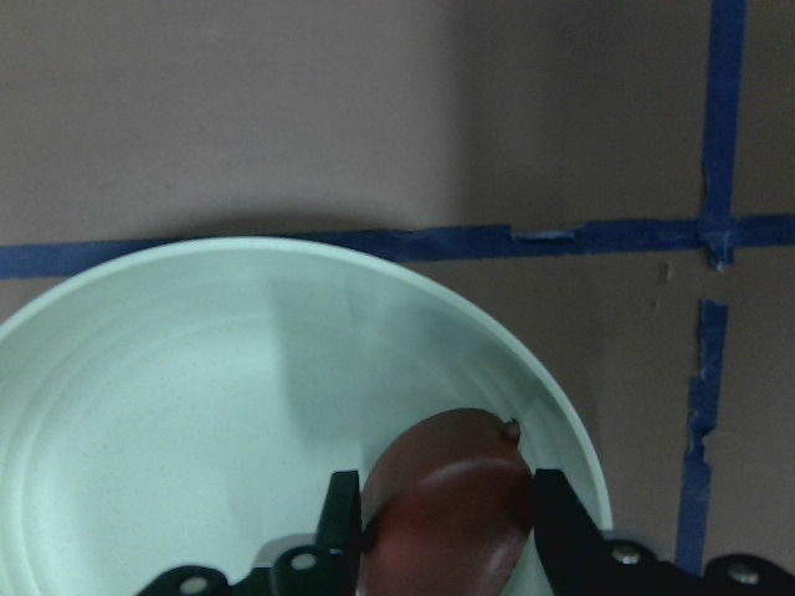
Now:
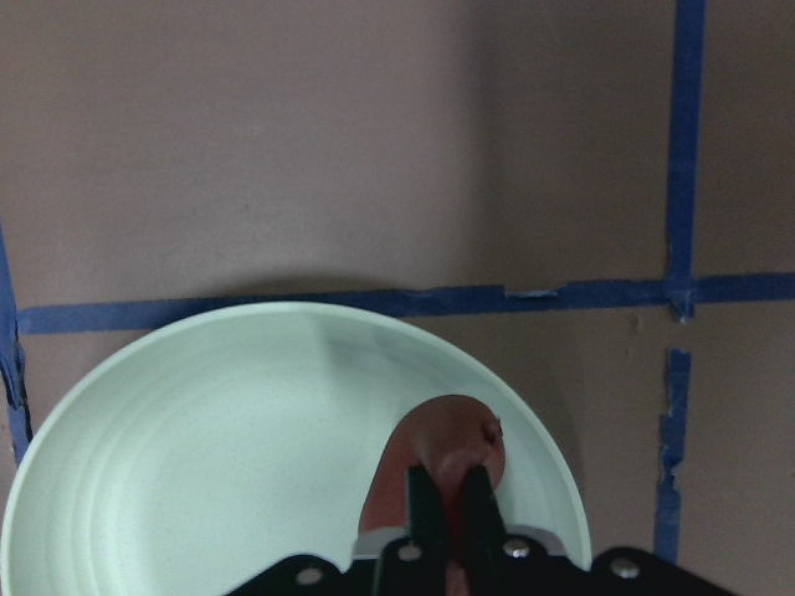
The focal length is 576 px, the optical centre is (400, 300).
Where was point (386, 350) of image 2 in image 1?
[371, 300]
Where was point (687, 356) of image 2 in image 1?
[724, 309]
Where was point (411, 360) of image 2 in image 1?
[401, 312]
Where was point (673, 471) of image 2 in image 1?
[704, 440]
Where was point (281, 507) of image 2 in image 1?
[249, 485]
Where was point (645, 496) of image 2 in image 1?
[669, 471]
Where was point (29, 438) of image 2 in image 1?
out of view
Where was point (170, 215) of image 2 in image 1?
[109, 136]
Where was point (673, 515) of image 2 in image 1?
[700, 493]
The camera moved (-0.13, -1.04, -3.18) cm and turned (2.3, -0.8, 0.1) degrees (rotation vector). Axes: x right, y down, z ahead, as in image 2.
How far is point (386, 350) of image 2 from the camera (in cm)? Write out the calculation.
In image 1: (371, 300)
Lens distortion: small
Without the rotation = (371, 300) rotated by (-2.3, 0.8, -0.1) degrees = (379, 323)
Parallax in y = 323 - 350 = -27 px
Pixels from centre = 323 - 300 = 23 px
Depth = (focal length * move down - pixels from centre * move ahead) / parallax = (576 * (-1.04) - 23 * (-3.18)) / (-27) = (-599.04 - (-73.14)) / (-27) = -525.9 / (-27) = 19.5 cm
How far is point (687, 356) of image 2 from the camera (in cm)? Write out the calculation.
In image 1: (724, 309)
Lens distortion: small
Without the rotation = (724, 309) rotated by (-2.3, 0.8, -0.1) degrees = (735, 332)
Parallax in x = 735 - 687 = 48 px
Pixels from centre = 735 - 400 = 335 px
Depth = (focal length * move right - pixels from centre * move ahead) / parallax = (576 * (-0.13) - 335 * (-3.18)) / 48 = (-74.88 - (-1065.3)) / 48 = 990.42 / 48 = 20.6 cm
